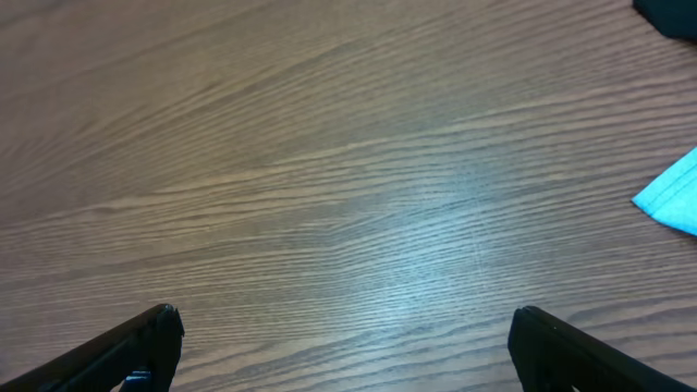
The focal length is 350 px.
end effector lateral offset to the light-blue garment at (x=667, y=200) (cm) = 22.1 right
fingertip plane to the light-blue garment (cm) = 14.7
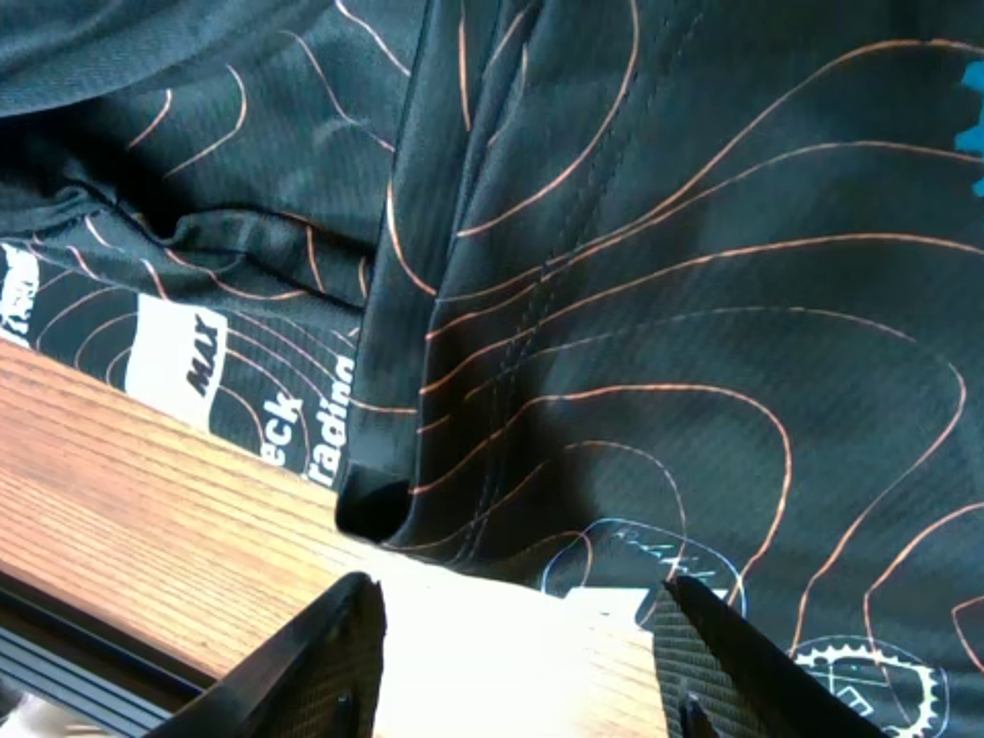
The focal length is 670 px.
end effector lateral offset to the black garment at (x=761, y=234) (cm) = 3.9 right
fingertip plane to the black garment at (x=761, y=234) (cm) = 3.4
